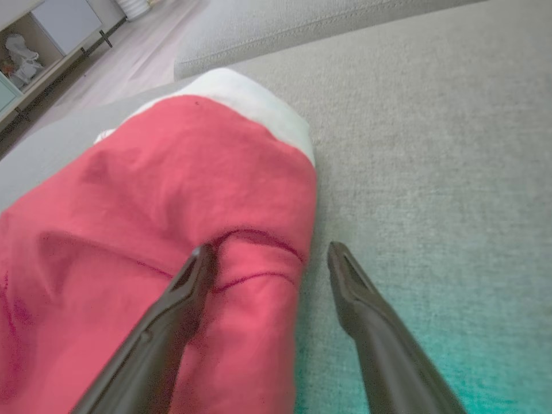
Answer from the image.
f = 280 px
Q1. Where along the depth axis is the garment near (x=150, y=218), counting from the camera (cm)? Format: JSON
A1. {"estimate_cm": 10.2}

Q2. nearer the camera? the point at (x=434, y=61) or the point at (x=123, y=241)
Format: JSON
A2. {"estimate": "point at (x=123, y=241)"}

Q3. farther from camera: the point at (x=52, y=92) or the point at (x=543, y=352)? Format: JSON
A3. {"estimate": "point at (x=52, y=92)"}

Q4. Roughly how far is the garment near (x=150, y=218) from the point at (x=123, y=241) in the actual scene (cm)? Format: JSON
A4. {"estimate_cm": 1.2}

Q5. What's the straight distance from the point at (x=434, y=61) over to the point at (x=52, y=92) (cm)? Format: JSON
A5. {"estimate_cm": 291.1}

